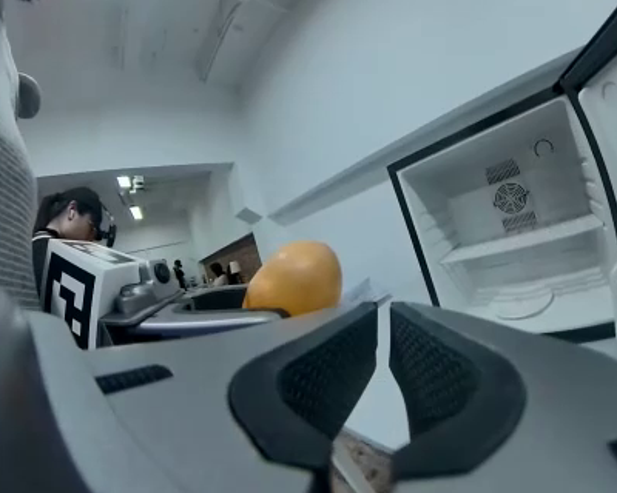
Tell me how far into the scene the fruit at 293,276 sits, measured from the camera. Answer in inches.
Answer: 6.1 inches
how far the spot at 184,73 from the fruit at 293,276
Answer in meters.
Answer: 3.209 meters
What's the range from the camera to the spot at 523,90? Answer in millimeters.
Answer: 547 millimeters
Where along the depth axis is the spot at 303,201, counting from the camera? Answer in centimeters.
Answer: 202.9 centimeters
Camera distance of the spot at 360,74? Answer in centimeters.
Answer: 112.2 centimeters
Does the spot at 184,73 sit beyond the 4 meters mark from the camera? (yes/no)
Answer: No
